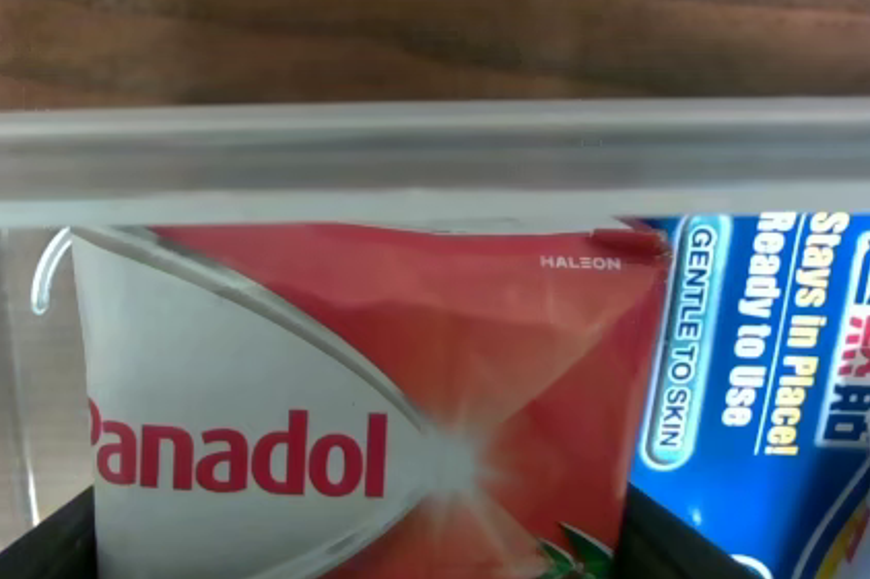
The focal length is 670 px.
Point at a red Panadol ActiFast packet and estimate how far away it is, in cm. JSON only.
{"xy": [367, 382], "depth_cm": 7.1}
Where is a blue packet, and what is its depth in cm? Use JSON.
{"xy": [829, 316], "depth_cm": 10.2}
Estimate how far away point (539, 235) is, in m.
0.072
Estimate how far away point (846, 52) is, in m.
0.131
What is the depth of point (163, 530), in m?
0.071
